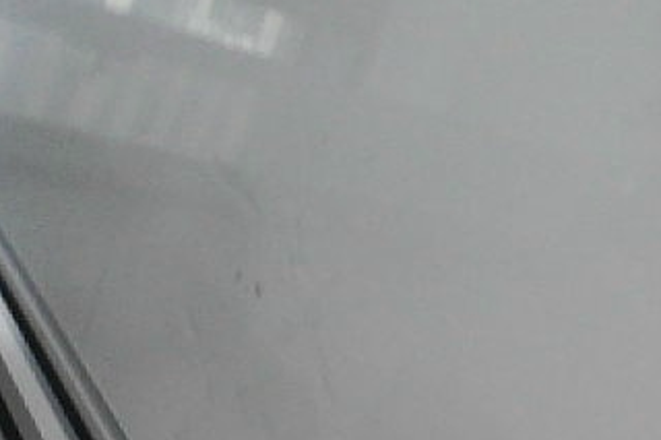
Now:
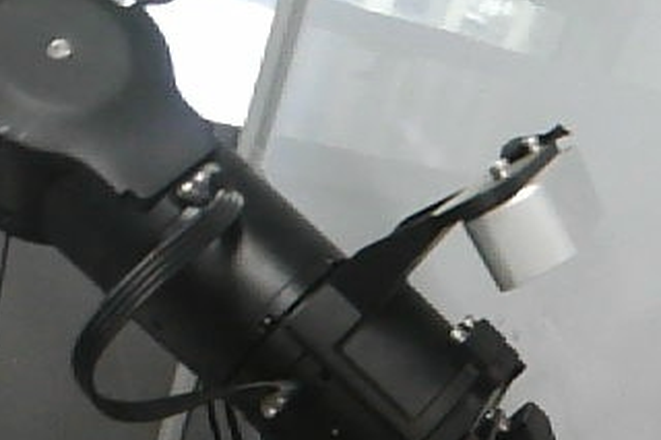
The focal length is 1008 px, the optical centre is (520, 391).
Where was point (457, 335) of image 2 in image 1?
moved
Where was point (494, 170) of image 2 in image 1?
moved
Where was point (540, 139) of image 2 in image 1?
moved
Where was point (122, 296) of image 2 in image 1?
moved
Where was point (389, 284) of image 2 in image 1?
moved
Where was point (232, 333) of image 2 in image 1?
moved
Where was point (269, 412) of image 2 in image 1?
moved
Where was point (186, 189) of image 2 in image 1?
moved
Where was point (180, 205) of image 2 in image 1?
moved
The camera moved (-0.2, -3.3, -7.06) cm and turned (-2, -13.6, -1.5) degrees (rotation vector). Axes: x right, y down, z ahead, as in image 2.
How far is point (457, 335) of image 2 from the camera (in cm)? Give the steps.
Match in image 1: it moved, so can't triangulate
Depth by eye ≈ 29.9 cm
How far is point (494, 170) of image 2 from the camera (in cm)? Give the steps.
Match in image 1: it moved, so can't triangulate
Depth by eye ≈ 26.3 cm
